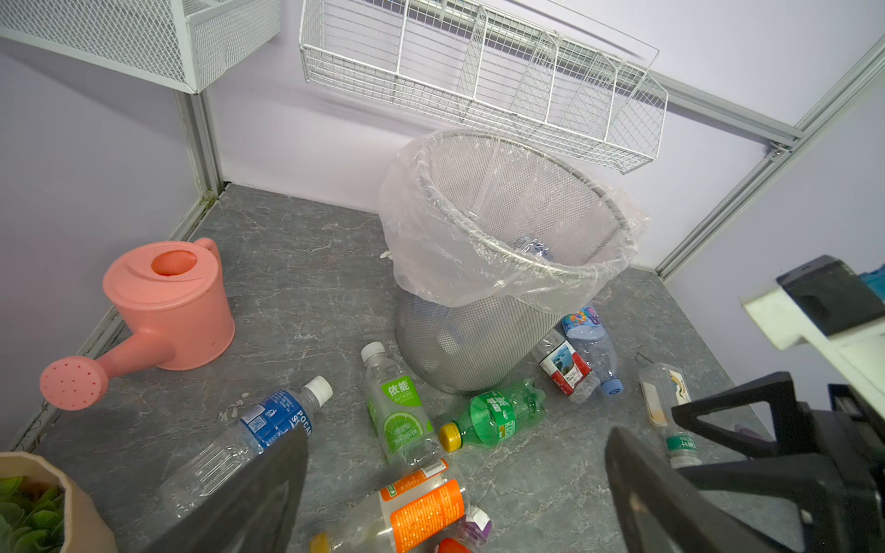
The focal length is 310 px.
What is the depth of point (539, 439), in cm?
46.4
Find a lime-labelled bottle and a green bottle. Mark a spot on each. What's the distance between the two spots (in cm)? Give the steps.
Lime-labelled bottle: at (401, 421), depth ≈ 36.7 cm
Green bottle: at (502, 411), depth ≈ 41.0 cm
Offset in the image plane ≈ 12.8 cm
Depth offset = 41.0 - 36.7 = 4.3 cm
Straight-line distance = √(offset in the image plane² + depth offset²) = √(12.8² + 4.3²) = 13.5 cm
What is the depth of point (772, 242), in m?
0.695
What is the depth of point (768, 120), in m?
0.644
